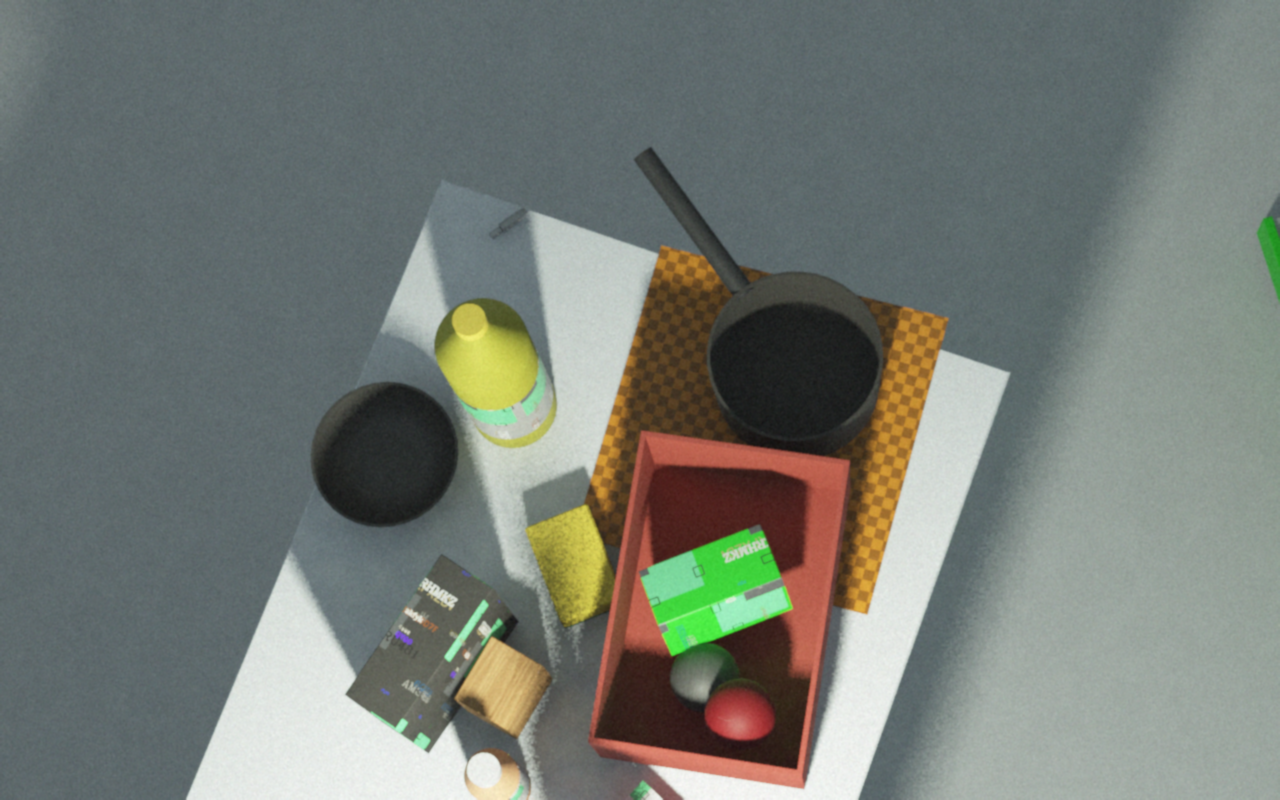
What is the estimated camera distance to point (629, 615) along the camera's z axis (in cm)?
256.4

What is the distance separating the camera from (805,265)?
11.615 ft

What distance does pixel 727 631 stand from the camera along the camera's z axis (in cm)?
250.1

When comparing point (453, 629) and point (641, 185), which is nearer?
point (453, 629)

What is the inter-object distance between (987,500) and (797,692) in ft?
3.18

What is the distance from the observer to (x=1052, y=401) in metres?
3.46

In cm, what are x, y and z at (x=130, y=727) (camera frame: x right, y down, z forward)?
(-67.4, 43.3, 345.8)

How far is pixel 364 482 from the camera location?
2.62 meters

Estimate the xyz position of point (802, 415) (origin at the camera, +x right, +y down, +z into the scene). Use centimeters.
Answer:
(16.2, 1.5, 259.9)

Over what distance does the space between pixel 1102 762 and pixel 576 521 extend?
42.45 inches

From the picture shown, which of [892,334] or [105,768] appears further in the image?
[105,768]

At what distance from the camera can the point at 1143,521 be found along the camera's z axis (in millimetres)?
3415

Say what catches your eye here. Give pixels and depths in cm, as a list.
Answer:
- plug [509, 223]: 266.9 cm
- box [431, 653]: 238.7 cm

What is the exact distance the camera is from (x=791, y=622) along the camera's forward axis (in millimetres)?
2549

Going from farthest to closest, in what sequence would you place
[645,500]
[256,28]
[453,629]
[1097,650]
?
[256,28] → [1097,650] → [645,500] → [453,629]

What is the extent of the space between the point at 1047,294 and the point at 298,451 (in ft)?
3.38

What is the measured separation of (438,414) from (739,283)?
330mm

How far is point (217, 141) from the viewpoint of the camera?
11.997 ft
